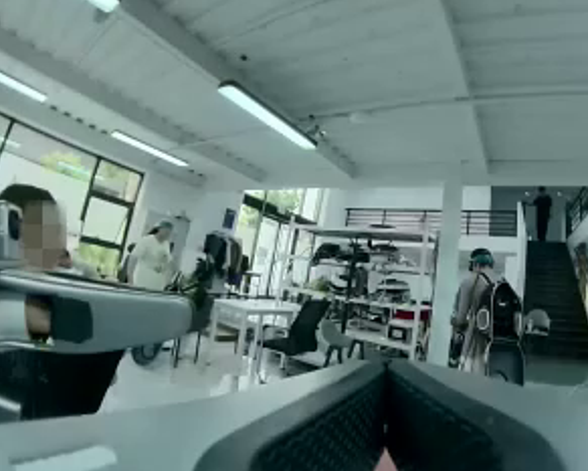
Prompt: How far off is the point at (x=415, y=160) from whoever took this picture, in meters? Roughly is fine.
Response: roughly 3.53m

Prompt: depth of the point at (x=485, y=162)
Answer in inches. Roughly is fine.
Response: roughly 110in

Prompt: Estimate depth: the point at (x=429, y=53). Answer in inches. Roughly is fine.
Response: roughly 71in

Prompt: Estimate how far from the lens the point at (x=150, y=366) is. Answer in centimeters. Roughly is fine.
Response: roughly 322cm

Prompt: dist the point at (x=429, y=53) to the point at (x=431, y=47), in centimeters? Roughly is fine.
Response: roughly 7cm

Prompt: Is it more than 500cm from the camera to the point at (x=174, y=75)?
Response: no

